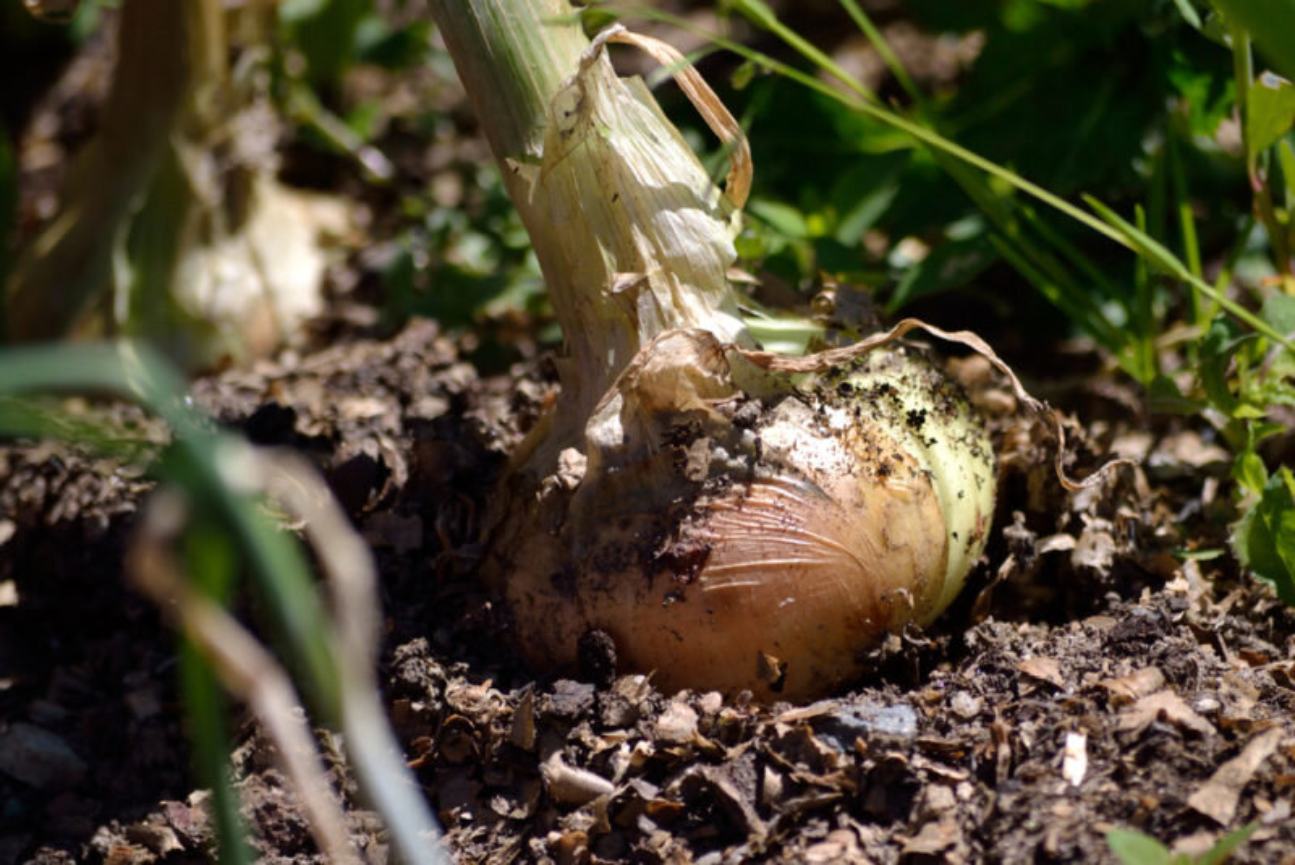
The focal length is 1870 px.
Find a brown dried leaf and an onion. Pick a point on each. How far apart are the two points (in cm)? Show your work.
Brown dried leaf: pixel (1164, 710), depth ≈ 29.6 cm
Onion: pixel (751, 520), depth ≈ 30.7 cm
Gap across the image ≈ 7.1 cm
Depth gap = 30.7 - 29.6 = 1.1 cm
Total distance = √(gap across the image² + depth gap²) = √(7.1² + 1.1²) = 7.2 cm
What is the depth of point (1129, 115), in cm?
39.3
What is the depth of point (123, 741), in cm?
35.2
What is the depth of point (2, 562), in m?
0.38
